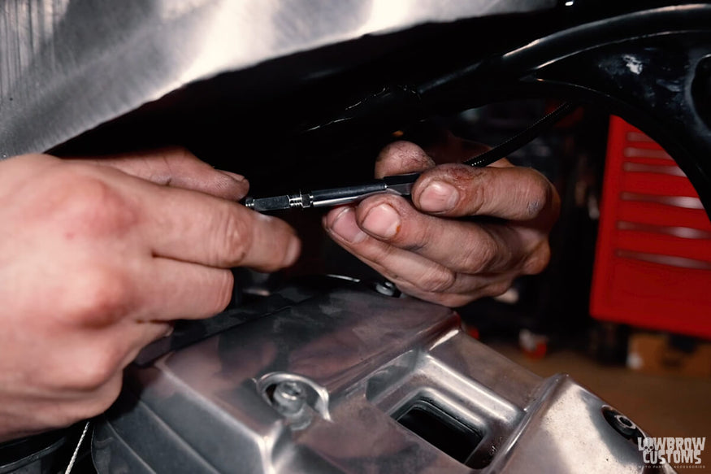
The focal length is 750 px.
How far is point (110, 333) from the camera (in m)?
0.22
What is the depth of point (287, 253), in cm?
27.1
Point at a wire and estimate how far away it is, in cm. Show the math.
Pixel: (522, 136)
Edges: (469, 165), (577, 104)
Apparent span = sqrt((577 - 469)^2 + (165 - 104)^2) = 124 px
Actual span ≈ 5.2 cm
Depth = focal length * actual span / apparent span = 750 * 5.2 / 124 = 31.5 cm
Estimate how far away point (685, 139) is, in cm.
23.6
